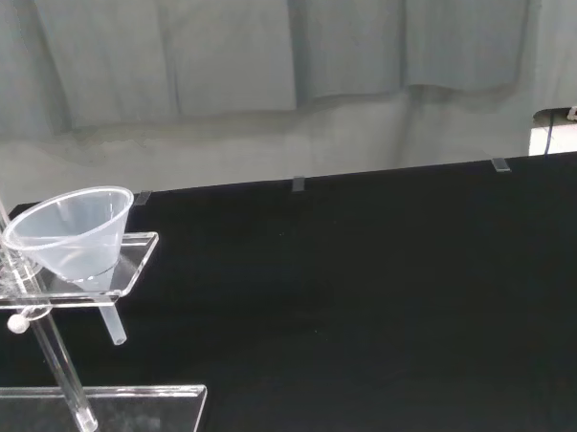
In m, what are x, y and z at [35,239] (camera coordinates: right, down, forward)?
(-0.173, 0.016, 0.402)

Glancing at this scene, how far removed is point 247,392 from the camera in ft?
1.791

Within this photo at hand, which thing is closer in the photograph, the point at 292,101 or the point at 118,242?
the point at 118,242

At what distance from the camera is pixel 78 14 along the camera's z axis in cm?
109.3

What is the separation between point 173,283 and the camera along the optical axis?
0.716m

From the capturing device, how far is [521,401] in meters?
0.500

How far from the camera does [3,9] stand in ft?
3.556

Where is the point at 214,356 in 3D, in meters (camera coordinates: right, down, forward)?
(-0.075, 0.143, 0.594)

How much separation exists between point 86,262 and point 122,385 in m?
0.229

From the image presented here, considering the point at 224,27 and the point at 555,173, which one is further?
the point at 224,27

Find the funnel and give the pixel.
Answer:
[72, 235]

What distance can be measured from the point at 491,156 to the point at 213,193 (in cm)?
70.5

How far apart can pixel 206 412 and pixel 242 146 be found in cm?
84.7

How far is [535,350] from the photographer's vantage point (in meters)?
0.548

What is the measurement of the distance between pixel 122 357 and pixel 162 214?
1.015 ft

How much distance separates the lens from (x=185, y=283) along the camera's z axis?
713mm

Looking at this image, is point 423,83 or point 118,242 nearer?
point 118,242

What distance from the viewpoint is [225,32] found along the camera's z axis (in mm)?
1122
